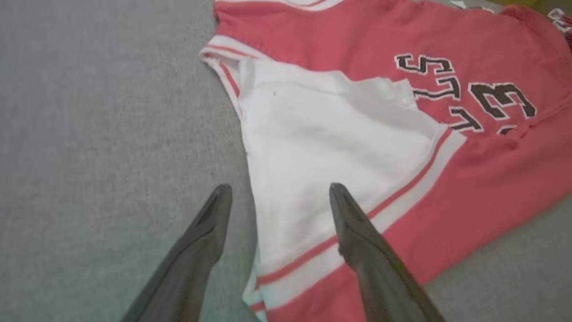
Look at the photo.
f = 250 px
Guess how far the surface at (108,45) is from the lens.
15.9 cm
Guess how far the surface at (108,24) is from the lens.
17.1 cm
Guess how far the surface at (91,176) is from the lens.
11.6 cm
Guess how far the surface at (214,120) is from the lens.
14.8 cm
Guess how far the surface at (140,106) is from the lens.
14.1 cm
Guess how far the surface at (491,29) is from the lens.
27.4 cm
